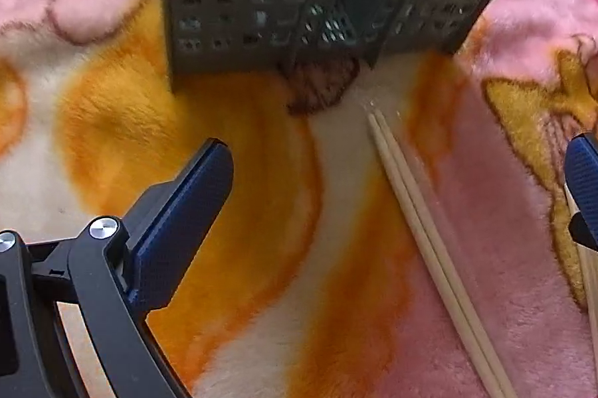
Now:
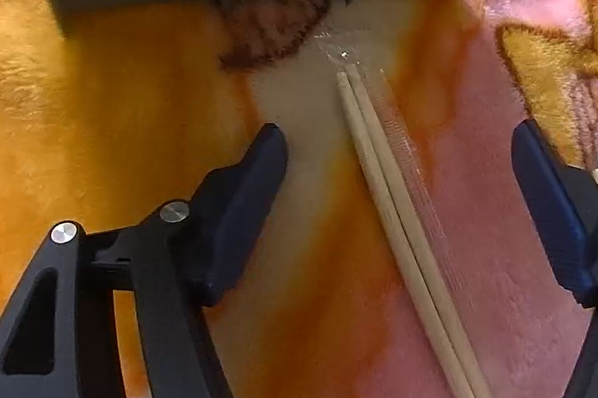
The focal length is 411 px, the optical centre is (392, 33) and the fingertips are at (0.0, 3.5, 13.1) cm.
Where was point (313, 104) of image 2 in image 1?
[353, 136]
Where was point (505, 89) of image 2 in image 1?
[489, 125]
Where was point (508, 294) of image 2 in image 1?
[498, 270]
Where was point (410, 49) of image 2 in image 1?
[418, 98]
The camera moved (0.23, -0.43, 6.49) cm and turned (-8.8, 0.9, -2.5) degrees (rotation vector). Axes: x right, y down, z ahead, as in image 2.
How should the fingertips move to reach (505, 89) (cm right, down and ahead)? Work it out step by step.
Same point in image 1: (489, 125)
Lens distortion: small
Corrected for the turn = (489, 125) rotated by (8.8, -0.9, 2.5) degrees = (477, 64)
Disparity in x = 477 - 505 = -28 px
Pixels from centre = 477 - 392 = 85 px
Depth = (focal length * move right - pixels from centre * move ahead) / disparity = (411 * 0.23 - 85 * 6.49) / (-28) = (94.53 - 551.65) / (-28) = -457.12 / (-28) = 16.3 cm
Right of the camera ≈ 4.7 cm
Down from the camera ≈ 2.3 cm
Offset = (right, down, depth) - fingertips = (4.7, 2.3, 16.3) - (0.0, 3.5, 13.1) = (4.7, -1.2, 3.2) cm
If I closed now, would that point be between the fingertips? no
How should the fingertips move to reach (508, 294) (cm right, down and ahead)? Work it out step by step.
Same point in image 1: (498, 270)
Lens distortion: large, but it mostly cancels out here
Corrected for the turn = (498, 270) rotated by (8.8, -0.9, 2.5) degrees = (475, 195)
Disparity in y = 195 - 294 = -99 px
Pixels from centre = 195 - 33 = 162 px
Depth = (focal length * move down - pixels from centre * move ahead) / disparity = (411 * (-0.43) - 162 * 6.49) / (-99) = (-176.73 - 1051.38) / (-99) = -1228.11 / (-99) = 12.4 cm
Right of the camera ≈ 4.3 cm
Down from the camera ≈ 9.6 cm
Offset = (right, down, depth) - fingertips = (4.3, 9.6, 12.4) - (0.0, 3.5, 13.1) = (4.3, 6.1, -0.7) cm
If I closed now, would that point be between the fingertips? no
